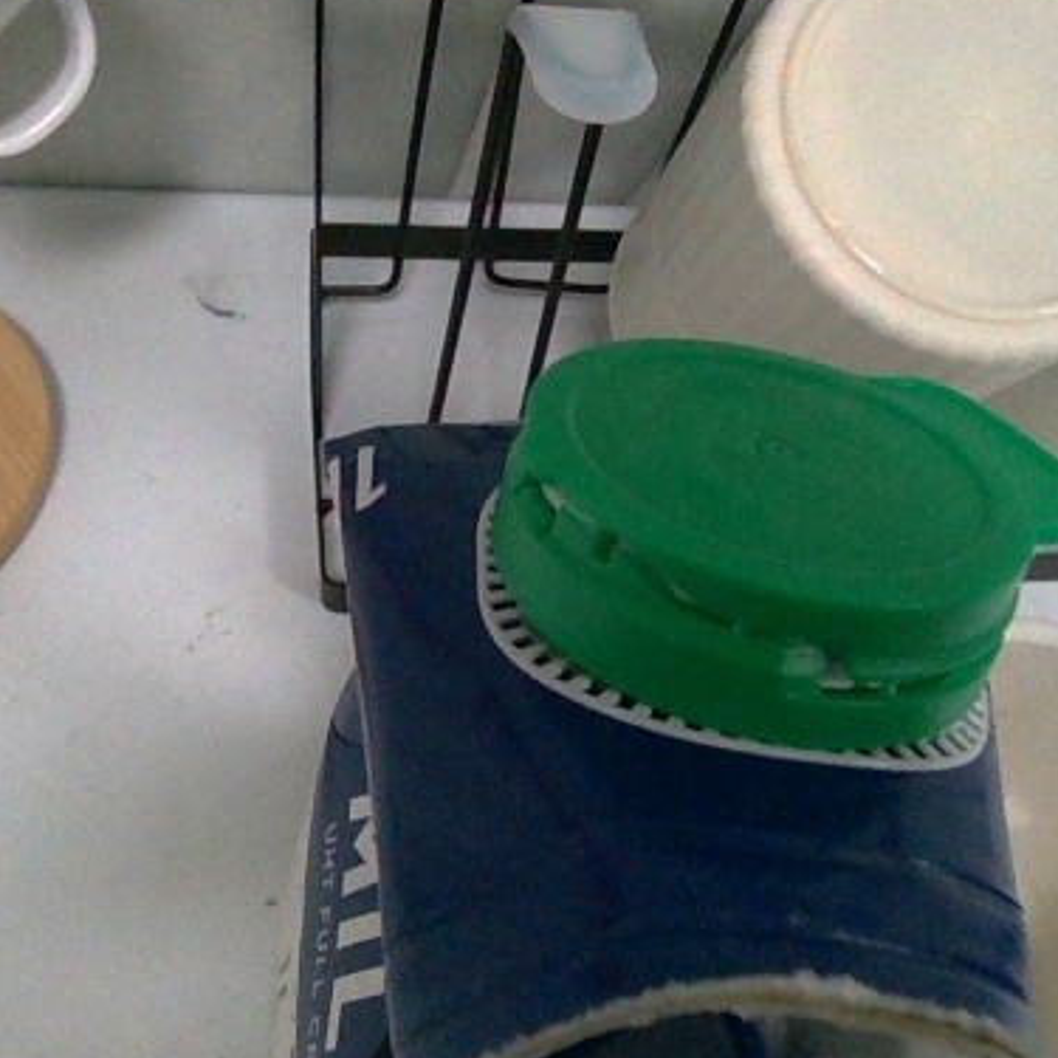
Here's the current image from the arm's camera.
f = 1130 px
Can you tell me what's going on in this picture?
A dark blue carton with a plastic screw top stands on a white surface, with a wire rack and an upside-down cream mug behind it.
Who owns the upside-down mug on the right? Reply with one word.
Unknown
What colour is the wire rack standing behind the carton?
Black
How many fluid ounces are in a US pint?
16 fluid ounces
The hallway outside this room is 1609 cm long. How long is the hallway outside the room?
The hallway is 1609 cm long.
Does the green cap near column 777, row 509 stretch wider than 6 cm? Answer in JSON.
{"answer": false}
